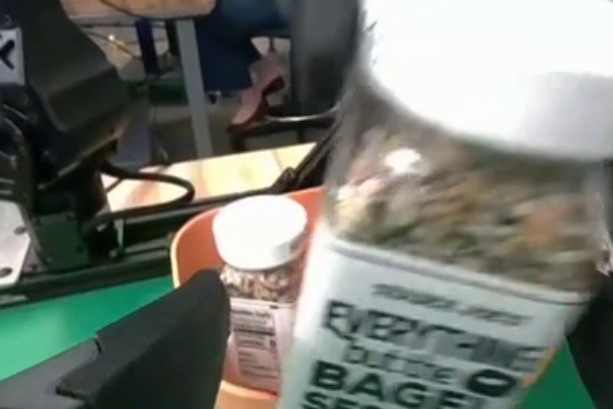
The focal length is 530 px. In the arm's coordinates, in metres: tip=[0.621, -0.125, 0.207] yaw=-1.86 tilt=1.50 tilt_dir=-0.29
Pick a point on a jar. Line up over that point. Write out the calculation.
Jar: pixel (475, 232)
Going straight down, the gripper lands at: (396, 295)
Error right in the image ~ 0.011 m
Error up in the image ~ -0.020 m, after correcting for the viewing angle (in raw pixels, the point is above the landing spot)
Image right, in the arm's axes = (cos(yaw), sin(yaw)) = (cos(-1.86), sin(-1.86)) = (-0.285, -0.958)
Image up, in the arm's axes = (-sin(yaw), cos(yaw)) = (0.958, -0.285)
Move = error right * image right + error up * image up = 0.011 * (-0.285, -0.958) + (-0.020) * (0.958, -0.285) = (-0.022, -0.005) m
New position = tip + move = (0.621, -0.125) + (-0.022, -0.005) = (0.599, -0.130) m
Distance to move = sqrt((-0.022)**2 + (-0.005)**2) = 0.023 m
Already lined up (within 0.02 m)? 0.023 >= 0.02, so no
